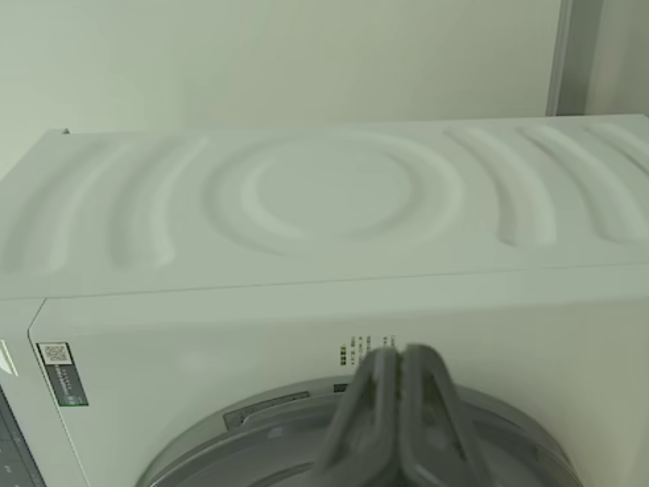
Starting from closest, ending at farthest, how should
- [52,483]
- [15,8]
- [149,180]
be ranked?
1. [52,483]
2. [149,180]
3. [15,8]

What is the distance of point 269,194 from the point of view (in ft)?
2.113

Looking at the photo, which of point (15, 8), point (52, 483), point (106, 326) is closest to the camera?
point (106, 326)

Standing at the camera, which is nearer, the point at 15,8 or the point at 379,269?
the point at 379,269

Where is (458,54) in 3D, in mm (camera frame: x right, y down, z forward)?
(207, -289, 991)

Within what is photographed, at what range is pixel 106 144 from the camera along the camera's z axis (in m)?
0.757

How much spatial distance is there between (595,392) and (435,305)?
176 millimetres

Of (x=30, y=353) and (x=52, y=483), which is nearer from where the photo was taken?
(x=30, y=353)

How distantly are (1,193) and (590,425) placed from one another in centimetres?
59.4

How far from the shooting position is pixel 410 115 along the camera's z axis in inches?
40.66

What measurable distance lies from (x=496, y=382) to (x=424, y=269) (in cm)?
11.3

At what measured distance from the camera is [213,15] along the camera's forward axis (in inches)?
38.37

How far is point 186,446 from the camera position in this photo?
1.789ft

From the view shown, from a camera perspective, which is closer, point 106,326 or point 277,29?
point 106,326

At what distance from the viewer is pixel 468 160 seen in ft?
2.322

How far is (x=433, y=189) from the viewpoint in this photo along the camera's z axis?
0.649m

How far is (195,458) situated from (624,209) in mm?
452

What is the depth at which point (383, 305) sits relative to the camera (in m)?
0.494

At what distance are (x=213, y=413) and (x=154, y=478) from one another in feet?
0.245

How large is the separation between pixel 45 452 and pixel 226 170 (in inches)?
12.27

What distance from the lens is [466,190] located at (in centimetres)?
64.8

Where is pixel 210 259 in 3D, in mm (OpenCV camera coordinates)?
(-92, 13, 555)

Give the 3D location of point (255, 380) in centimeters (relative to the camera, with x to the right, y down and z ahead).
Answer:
(-5.4, 10.9, 52.3)
